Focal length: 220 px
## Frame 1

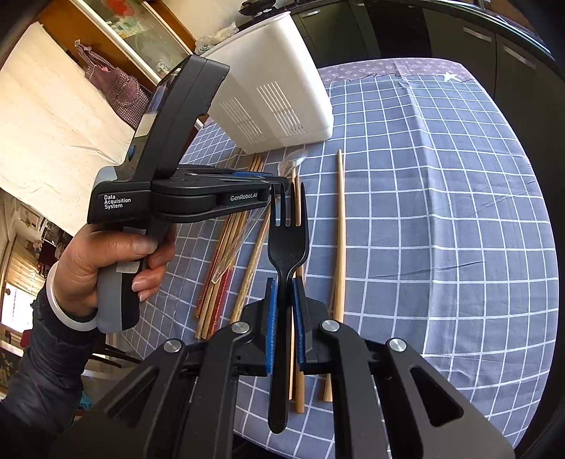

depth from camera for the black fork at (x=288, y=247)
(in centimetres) 14.1 cm
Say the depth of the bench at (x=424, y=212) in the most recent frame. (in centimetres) 15.6 cm
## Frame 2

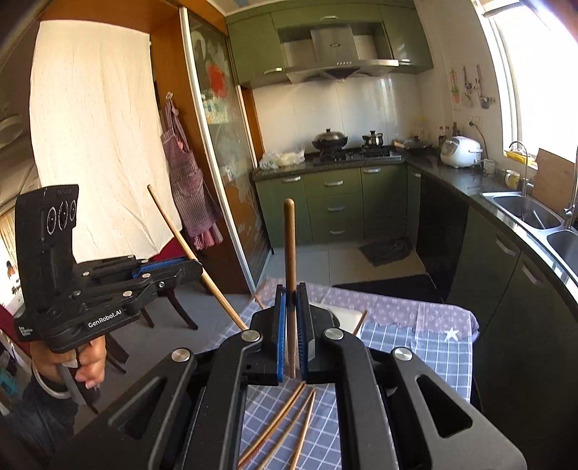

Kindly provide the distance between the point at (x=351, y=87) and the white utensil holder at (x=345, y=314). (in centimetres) 222.2 cm
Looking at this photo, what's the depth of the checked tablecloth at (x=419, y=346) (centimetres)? 37.4 cm
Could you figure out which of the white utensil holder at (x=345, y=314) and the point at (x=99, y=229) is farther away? the point at (x=99, y=229)
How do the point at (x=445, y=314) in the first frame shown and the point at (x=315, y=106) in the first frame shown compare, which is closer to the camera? the point at (x=445, y=314) in the first frame shown
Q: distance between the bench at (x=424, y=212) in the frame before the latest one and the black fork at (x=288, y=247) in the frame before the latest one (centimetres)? 12.2 cm
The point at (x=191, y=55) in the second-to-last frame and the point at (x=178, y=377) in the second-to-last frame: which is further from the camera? the point at (x=191, y=55) in the second-to-last frame
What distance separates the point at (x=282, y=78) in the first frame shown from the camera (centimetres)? 17.4 cm
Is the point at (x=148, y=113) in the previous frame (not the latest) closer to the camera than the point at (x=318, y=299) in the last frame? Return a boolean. true
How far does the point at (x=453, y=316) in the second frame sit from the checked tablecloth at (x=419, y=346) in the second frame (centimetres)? 13.2 cm
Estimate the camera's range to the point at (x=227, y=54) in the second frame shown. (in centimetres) 139.1 cm
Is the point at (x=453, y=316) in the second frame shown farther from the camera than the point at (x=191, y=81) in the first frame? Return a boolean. true
